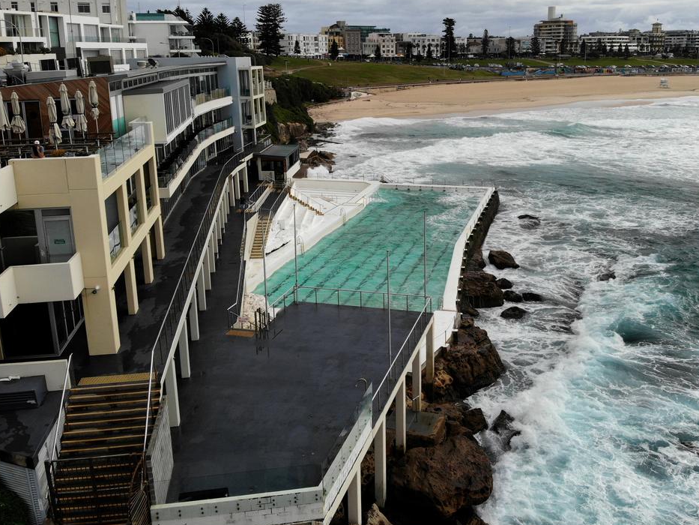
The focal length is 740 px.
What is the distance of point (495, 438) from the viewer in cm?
2409

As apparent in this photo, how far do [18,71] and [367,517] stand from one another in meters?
21.0

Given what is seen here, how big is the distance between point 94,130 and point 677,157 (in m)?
69.1

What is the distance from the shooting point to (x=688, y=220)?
5172 centimetres

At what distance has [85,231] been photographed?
18.1 metres

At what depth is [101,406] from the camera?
55.5 feet

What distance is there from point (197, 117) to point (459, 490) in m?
29.5

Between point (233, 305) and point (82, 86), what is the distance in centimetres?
899

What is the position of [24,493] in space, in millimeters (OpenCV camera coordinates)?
(-6365, 4511, 14491)

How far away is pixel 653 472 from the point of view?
879 inches

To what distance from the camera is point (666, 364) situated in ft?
95.8

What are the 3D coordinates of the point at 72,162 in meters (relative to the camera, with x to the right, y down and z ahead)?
(-6.53, -2.36, 17.50)

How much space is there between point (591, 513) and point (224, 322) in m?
13.3

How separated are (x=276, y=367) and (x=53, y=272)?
6.69 metres

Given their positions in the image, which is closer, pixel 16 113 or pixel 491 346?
pixel 16 113

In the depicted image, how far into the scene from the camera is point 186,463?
55.1 feet

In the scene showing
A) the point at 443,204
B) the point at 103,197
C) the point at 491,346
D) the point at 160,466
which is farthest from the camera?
the point at 443,204

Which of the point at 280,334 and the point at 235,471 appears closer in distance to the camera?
the point at 235,471

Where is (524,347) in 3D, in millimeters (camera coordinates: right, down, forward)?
(7370, 3575, 30840)

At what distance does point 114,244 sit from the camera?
67.0 ft

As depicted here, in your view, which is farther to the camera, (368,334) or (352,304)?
(352,304)

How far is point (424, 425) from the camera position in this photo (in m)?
22.3

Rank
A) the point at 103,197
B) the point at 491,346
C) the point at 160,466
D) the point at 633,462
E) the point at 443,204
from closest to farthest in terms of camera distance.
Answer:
1. the point at 160,466
2. the point at 103,197
3. the point at 633,462
4. the point at 491,346
5. the point at 443,204
